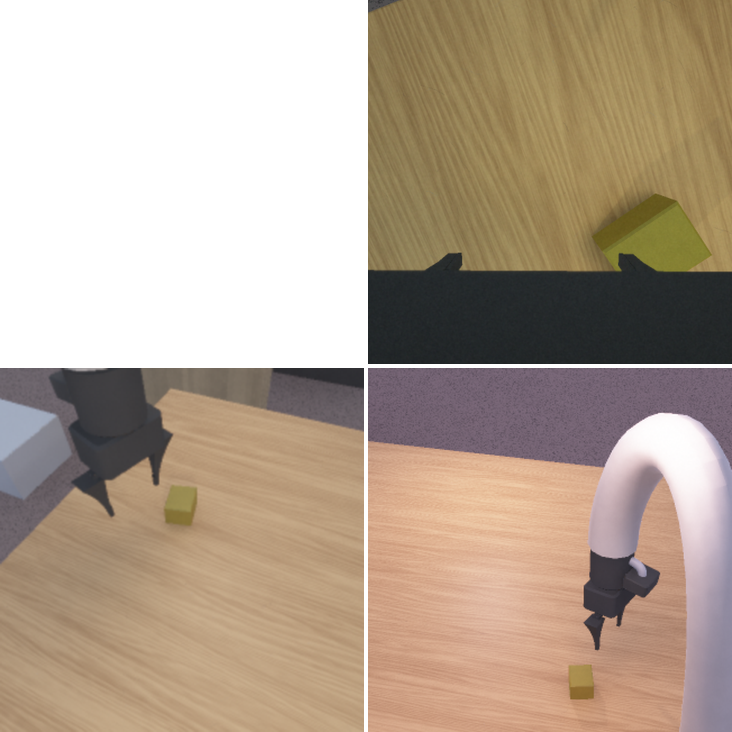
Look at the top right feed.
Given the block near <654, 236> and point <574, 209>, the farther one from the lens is point <574, 209>.
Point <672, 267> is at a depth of 17.6 centimetres.
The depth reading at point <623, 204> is 20.4 centimetres.
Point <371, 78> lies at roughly 18.6 centimetres from the camera.
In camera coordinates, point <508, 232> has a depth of 20.1 centimetres.
